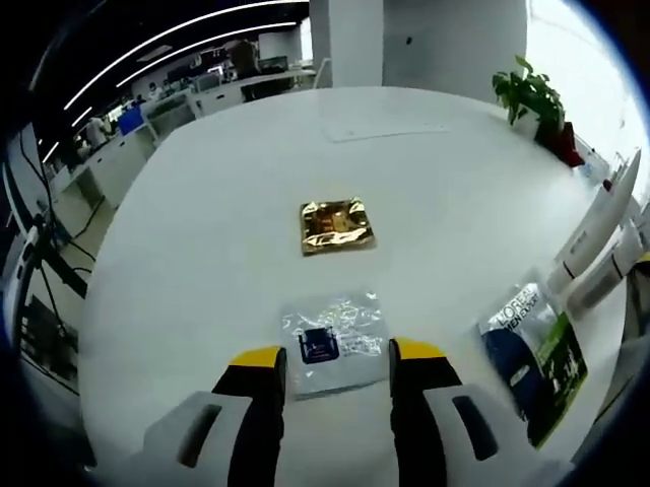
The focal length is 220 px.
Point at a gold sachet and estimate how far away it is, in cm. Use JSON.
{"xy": [335, 225], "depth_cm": 20.2}
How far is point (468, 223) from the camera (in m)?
0.199
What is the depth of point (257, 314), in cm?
14.9
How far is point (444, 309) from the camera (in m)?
0.142
